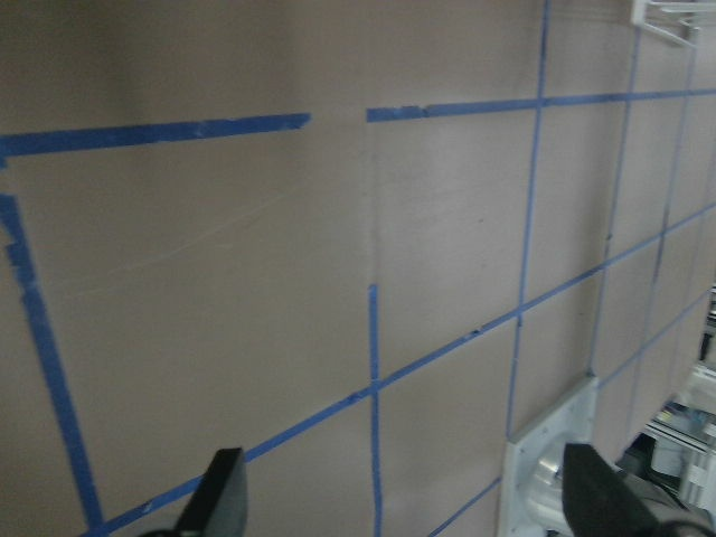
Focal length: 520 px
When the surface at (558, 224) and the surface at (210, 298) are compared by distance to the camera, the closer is the surface at (210, 298).
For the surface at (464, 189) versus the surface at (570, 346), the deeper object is the surface at (570, 346).
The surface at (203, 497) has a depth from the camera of 4.7 in.
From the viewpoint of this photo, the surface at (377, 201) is 16.3 in away.
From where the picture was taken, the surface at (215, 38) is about 11.5 in away.
